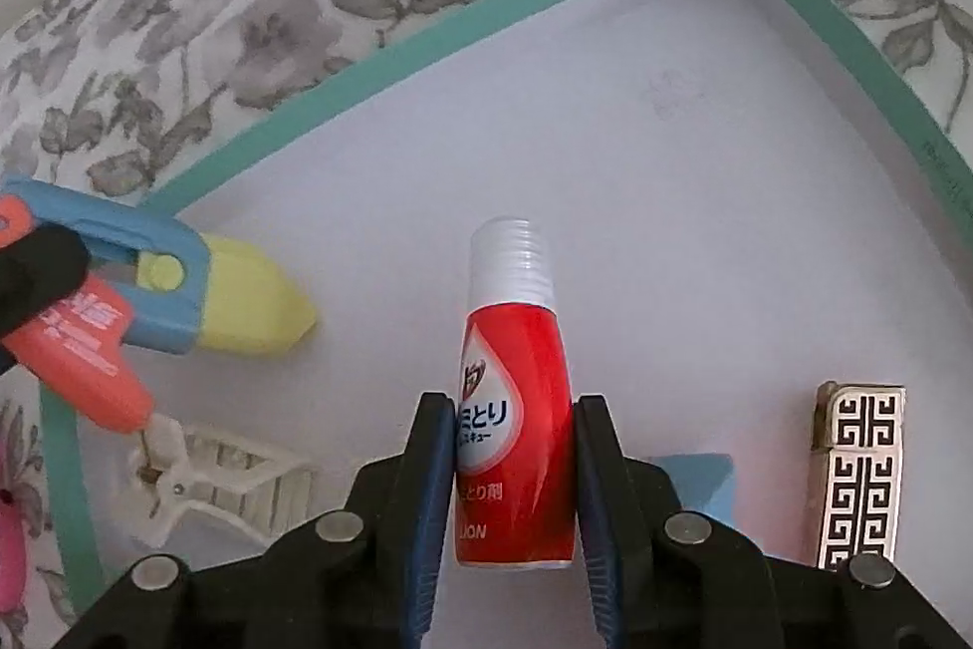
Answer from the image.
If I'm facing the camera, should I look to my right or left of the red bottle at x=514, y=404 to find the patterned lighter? left
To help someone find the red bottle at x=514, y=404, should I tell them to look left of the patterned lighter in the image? yes
